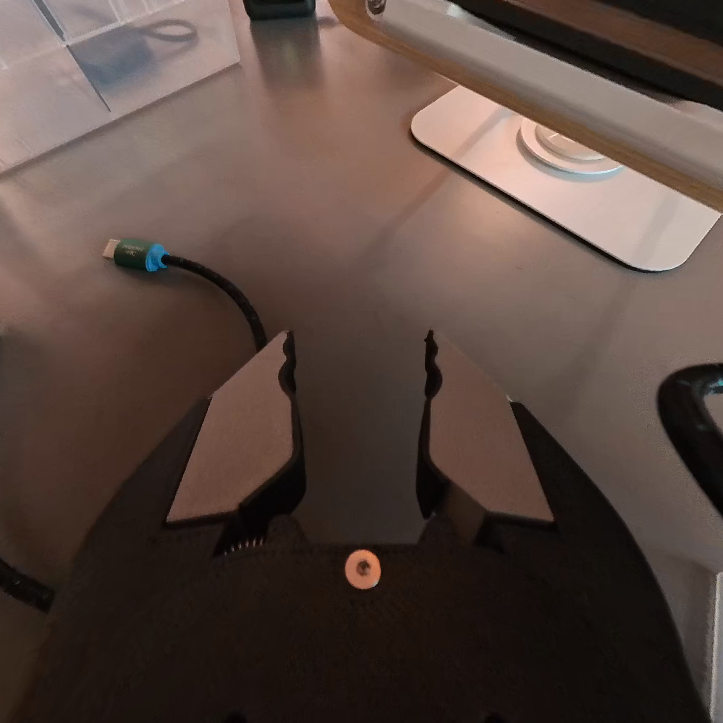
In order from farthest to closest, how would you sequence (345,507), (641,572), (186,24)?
(186,24), (345,507), (641,572)

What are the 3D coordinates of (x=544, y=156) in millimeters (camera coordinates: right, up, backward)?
(138, 154, -228)

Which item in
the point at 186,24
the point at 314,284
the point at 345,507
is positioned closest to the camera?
the point at 345,507

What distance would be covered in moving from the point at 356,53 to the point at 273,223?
235mm

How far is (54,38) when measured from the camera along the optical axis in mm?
212

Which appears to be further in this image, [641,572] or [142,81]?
[142,81]

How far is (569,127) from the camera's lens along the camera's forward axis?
5.37 inches

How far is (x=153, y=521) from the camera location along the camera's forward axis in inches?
2.37

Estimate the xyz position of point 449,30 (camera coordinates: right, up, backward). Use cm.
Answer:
(4.0, 15.0, -13.7)

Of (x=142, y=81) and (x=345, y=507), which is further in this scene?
(x=142, y=81)

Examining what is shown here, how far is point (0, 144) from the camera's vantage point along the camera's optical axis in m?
0.229

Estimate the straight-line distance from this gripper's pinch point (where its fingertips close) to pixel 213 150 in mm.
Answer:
223

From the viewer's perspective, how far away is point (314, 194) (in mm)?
229

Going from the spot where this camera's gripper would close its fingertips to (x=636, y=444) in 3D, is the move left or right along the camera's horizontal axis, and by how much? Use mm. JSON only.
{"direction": "right", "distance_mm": 142}

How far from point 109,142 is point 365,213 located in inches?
9.02

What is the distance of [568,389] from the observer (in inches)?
6.62

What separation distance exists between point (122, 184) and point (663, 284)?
390 mm

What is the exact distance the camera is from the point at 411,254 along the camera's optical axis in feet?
0.676

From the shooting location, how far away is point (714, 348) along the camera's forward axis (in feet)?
0.579

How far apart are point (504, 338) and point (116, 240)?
258mm

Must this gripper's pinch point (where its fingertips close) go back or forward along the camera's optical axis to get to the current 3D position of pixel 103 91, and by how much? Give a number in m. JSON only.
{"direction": "forward", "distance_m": 0.095}

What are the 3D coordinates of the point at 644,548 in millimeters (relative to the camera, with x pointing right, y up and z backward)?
(129, -85, -138)

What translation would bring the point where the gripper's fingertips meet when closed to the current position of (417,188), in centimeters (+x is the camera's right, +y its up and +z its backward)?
(4.3, 11.7, -7.7)

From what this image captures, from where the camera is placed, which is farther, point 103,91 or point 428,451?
point 103,91

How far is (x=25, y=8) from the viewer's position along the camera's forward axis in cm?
19.5

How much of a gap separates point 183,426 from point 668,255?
28.7 centimetres

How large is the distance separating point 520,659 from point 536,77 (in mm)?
188
